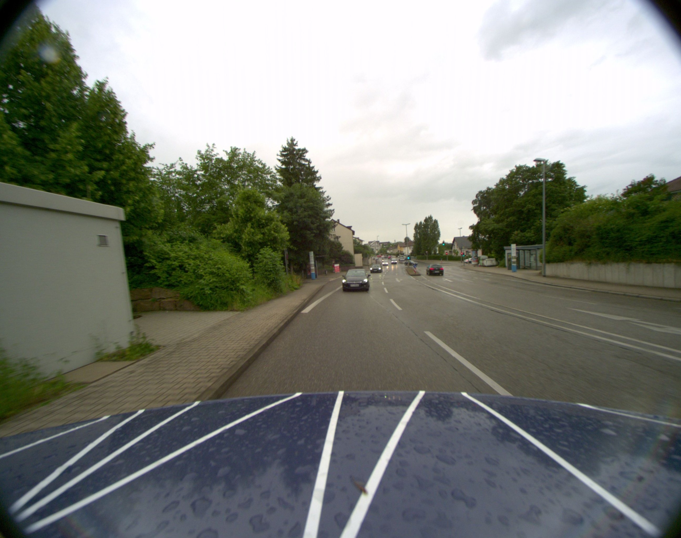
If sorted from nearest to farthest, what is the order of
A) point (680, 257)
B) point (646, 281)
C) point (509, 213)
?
1. point (680, 257)
2. point (646, 281)
3. point (509, 213)

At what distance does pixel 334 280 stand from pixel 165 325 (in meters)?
21.0

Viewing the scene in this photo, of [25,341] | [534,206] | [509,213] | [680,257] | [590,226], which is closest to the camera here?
[25,341]

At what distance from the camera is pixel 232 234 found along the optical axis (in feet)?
48.1

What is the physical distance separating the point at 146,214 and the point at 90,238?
590cm

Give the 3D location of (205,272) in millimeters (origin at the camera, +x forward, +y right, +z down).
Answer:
(9280, -5302, 34)

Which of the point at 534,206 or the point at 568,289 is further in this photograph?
the point at 534,206

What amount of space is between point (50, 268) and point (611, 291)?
2038 cm

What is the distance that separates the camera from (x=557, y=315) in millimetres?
7614

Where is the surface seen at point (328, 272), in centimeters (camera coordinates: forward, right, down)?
(3716, -209, 16)

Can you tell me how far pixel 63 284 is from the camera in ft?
12.3

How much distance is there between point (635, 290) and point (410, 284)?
11991 mm

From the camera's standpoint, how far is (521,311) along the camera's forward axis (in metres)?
8.35

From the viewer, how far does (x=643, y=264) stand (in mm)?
12534

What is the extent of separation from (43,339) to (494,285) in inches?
830

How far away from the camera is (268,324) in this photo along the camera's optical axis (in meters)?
6.86

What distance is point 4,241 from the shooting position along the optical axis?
3115mm

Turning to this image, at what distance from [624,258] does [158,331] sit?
73.8ft

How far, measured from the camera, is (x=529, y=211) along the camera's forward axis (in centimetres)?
3764

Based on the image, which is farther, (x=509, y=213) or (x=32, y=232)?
(x=509, y=213)

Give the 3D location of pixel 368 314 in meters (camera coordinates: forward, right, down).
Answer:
(8.39, 0.95, 1.50)

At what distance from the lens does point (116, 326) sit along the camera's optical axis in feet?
14.8

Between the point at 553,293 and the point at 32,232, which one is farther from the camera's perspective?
the point at 553,293
